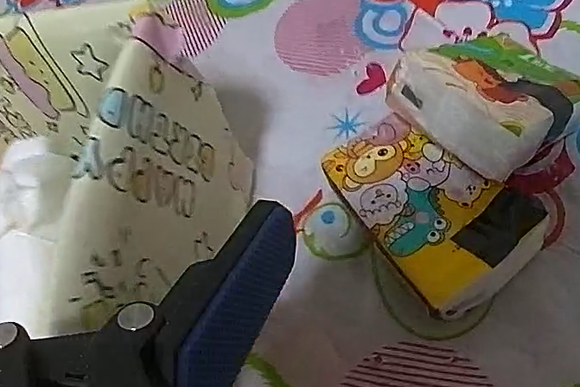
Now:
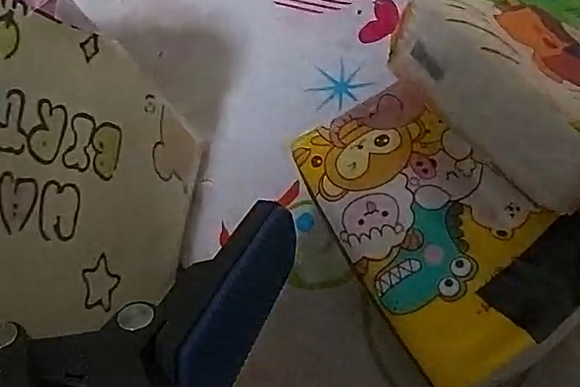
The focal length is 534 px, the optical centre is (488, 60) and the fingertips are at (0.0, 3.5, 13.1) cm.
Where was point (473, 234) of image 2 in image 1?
[447, 205]
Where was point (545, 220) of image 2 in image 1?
[493, 191]
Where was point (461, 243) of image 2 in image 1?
[439, 210]
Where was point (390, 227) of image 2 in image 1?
[392, 203]
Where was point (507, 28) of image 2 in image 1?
[461, 72]
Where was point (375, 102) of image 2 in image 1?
[376, 129]
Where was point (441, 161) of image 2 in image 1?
[423, 163]
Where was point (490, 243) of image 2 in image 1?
[458, 210]
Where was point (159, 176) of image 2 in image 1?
[232, 186]
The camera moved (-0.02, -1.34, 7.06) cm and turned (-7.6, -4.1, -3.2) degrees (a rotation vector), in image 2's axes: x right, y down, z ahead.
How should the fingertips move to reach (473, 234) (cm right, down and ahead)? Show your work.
Same point in image 1: (447, 205)
Lens distortion: small
With the camera's turn undone = (447, 205) rotated by (7.6, 4.1, 3.2) degrees = (480, 129)
Disparity in y = 129 - 234 = -105 px
Pixels from centre = 129 - 60 = 69 px
Depth = (focal length * move down - pixels from centre * move ahead) / disparity = (534 * (-1.34) - 69 * 7.06) / (-105) = (-715.56 - 487.14) / (-105) = -1202.7 / (-105) = 11.5 cm
Right of the camera: about -0.3 cm
Down from the camera: about 3.9 cm
From the fingertips = (right, down, depth) - fingertips = (-0.3, 3.9, 11.5) - (0.0, 3.5, 13.1) = (-0.3, 0.4, -1.6) cm
Between the fingers? yes
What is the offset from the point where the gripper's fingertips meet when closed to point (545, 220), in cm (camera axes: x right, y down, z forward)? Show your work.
Same point in image 1: (493, 191)
Lens distortion: small
With the camera's turn undone = (493, 191) rotated by (7.6, 4.1, 3.2) degrees = (526, 119)
Disparity in y = 119 - 220 = -101 px
Pixels from centre = 119 - 60 = 59 px
Depth = (focal length * move down - pixels from centre * move ahead) / disparity = (534 * (-1.34) - 59 * 7.06) / (-101) = (-715.56 - 416.54) / (-101) = -1132.1 / (-101) = 11.2 cm
Right of the camera = (x - centre x) * depth / focal length = (545 - 488) * 11.2 / 534 = 1.2 cm
Down from the camera = (y - centre y) * depth / focal length = (220 - 60) * 11.2 / 534 = 3.4 cm
From the fingertips = (right, down, depth) - fingertips = (1.2, 3.4, 11.2) - (0.0, 3.5, 13.1) = (1.2, -0.1, -1.9) cm
Between the fingers? yes
